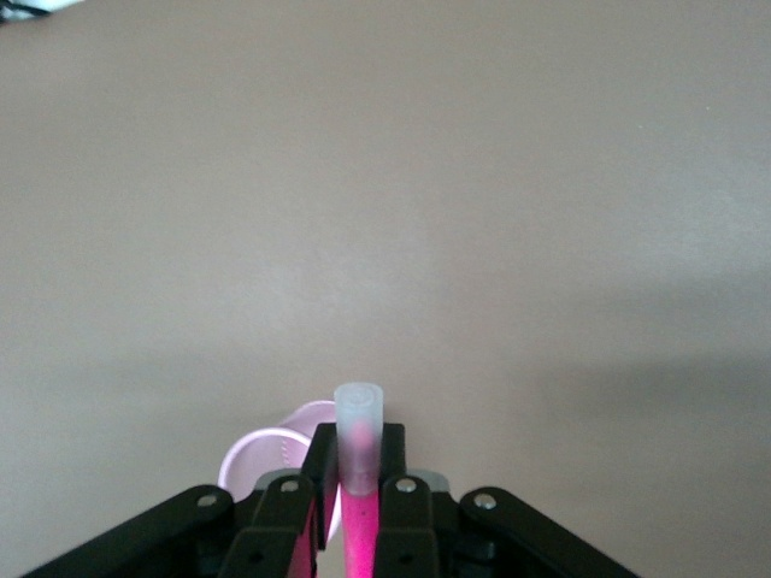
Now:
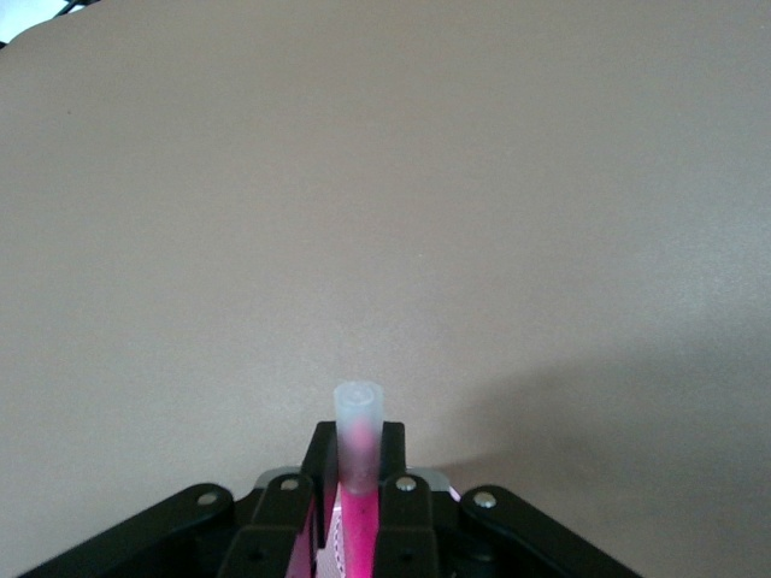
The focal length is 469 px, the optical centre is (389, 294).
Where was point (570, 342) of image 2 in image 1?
[452, 336]
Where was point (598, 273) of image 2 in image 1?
[480, 292]
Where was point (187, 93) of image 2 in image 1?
[197, 88]
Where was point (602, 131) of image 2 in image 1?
[507, 185]
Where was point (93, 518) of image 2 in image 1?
[124, 402]
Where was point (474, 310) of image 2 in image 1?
[392, 303]
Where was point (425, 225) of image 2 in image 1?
[368, 235]
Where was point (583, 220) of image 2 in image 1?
[479, 252]
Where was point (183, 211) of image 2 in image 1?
[191, 191]
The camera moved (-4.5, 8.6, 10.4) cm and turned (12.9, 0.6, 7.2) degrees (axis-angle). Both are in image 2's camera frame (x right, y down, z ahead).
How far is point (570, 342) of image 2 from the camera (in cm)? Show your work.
In image 1: (452, 336)
Lens distortion: small
Corrected for the turn = (452, 336) rotated by (-12.9, -0.6, -7.2) degrees = (462, 438)
Disparity in x = 462 - 570 = -108 px
Pixels from centre = 462 - 389 = 73 px
Depth = (focal length * move right - pixels from centre * move ahead) / disparity = (469 * (-4.5) - 73 * 10.4) / (-108) = (-2110.5 - 759.2) / (-108) = -2869.7 / (-108) = 26.6 cm
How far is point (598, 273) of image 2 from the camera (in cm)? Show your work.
In image 1: (480, 292)
Lens distortion: small
Corrected for the turn = (480, 292) rotated by (-12.9, -0.6, -7.2) degrees = (483, 387)
Disparity in x = 483 - 598 = -115 px
Pixels from centre = 483 - 389 = 94 px
Depth = (focal length * move right - pixels from centre * move ahead) / disparity = (469 * (-4.5) - 94 * 10.4) / (-115) = (-2110.5 - 977.6) / (-115) = -3088.1 / (-115) = 26.9 cm
